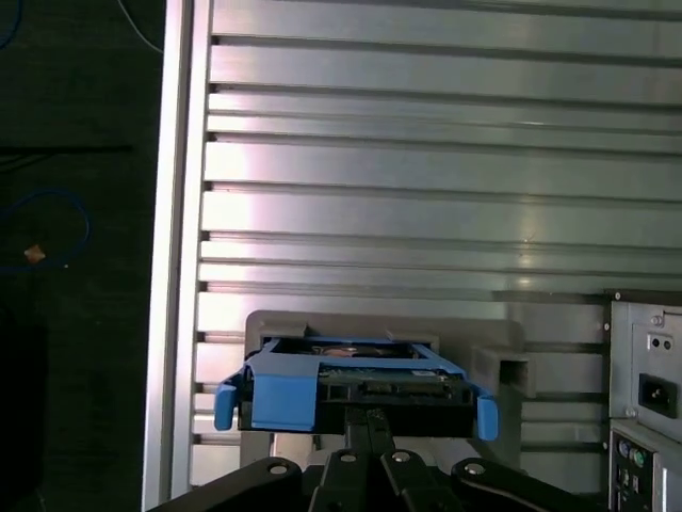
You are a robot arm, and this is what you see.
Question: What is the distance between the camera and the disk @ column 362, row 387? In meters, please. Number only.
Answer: 0.18

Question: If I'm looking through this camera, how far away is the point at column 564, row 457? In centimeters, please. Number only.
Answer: 33

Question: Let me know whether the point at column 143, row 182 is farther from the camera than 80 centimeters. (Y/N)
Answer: Y

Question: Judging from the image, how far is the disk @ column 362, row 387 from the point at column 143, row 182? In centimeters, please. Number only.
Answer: 111

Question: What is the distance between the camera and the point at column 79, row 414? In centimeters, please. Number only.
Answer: 109

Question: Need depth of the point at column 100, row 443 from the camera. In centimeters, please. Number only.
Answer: 109

